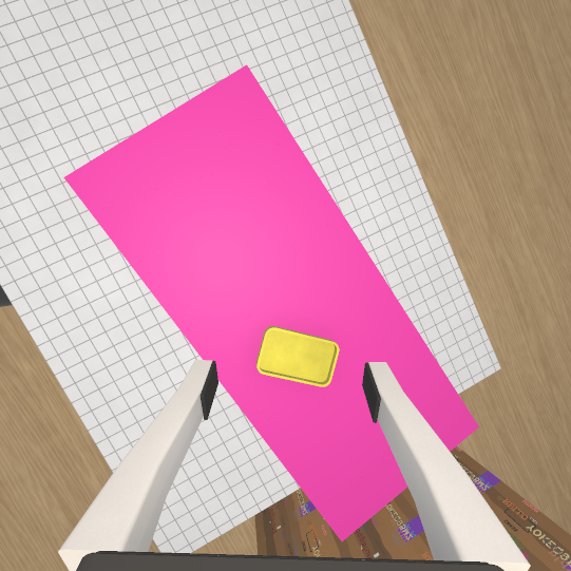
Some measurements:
[request] Can you estimate how far the point at (113, 396) is from the tray seen at (297, 357)?
A: 15.1 inches B: 24.4 inches C: 9.3 inches D: 39.6 inches
[reply] C
[request] How far is the tray seen at (297, 357) from me, looking through this camera?
A: 16.0 inches B: 8.9 inches C: 28.7 inches D: 5.0 inches
[reply] A
[request] How far is the point at (212, 201) from where the picture was taken?
A: 9.5 inches B: 15.1 inches
[reply] B
